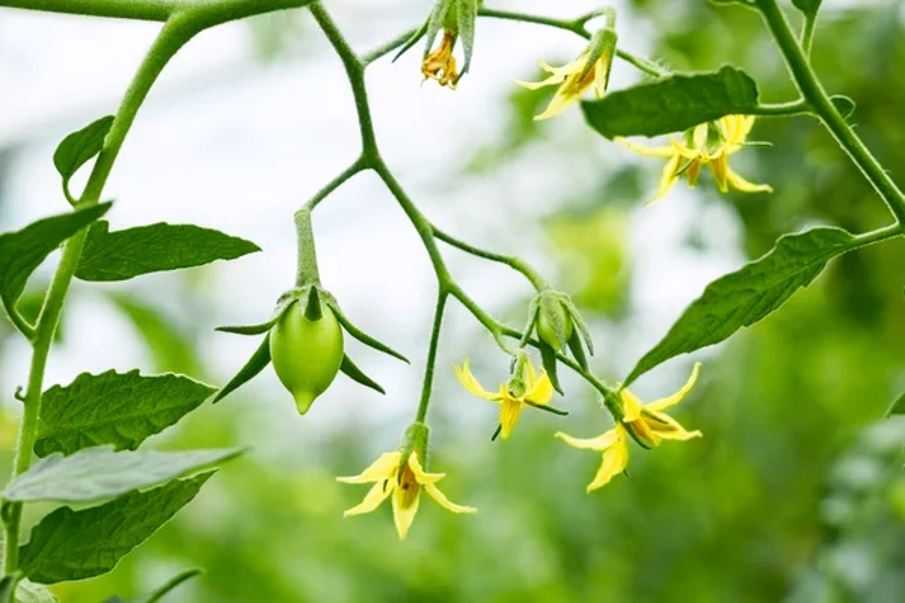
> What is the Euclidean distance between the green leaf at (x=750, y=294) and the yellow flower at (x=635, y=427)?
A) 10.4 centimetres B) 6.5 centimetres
B
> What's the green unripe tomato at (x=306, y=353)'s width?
1.2 centimetres.
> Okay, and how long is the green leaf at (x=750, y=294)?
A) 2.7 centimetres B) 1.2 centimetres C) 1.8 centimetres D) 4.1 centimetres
D
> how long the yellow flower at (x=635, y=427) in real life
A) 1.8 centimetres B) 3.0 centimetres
B
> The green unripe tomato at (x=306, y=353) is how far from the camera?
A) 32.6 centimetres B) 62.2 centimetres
A
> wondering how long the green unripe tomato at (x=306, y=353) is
1.9 centimetres.
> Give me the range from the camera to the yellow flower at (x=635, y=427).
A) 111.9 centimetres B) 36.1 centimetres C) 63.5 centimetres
B
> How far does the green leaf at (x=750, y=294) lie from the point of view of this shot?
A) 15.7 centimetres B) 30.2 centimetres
B
